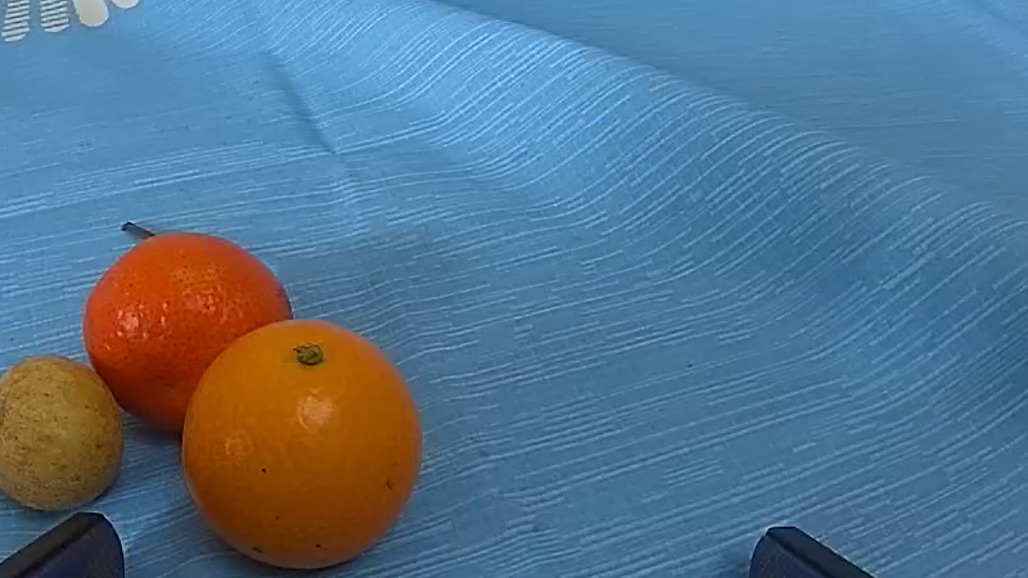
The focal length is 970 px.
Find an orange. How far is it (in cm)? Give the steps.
Location: (303, 429)
Edges: (247, 554), (356, 335)
Size in the image = sqrt((356 - 247)^2 + (554 - 335)^2) = 245 px
Real size ≈ 3.6 cm
Distance = focal length * real size / size in the image = 970 * 3.6 / 245 = 14.3 cm
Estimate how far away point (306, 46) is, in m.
0.27
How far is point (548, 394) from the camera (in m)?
0.17
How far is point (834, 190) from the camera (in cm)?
19.1
